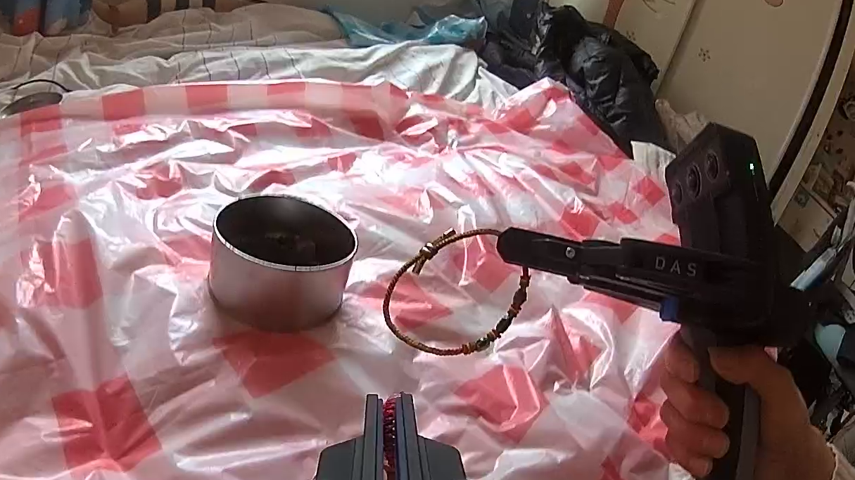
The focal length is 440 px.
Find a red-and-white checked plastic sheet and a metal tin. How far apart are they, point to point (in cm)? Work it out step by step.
Red-and-white checked plastic sheet: pixel (38, 388), depth ≈ 17.9 cm
Metal tin: pixel (276, 249), depth ≈ 31.3 cm
Offset across the image ≈ 13.9 cm
Depth offset = 31.3 - 17.9 = 13.4 cm
Total distance = √(offset across the image² + depth offset²) = √(13.9² + 13.4²) = 19.3 cm
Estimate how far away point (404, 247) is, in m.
0.37
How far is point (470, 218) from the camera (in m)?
0.43
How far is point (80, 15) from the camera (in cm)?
56.7
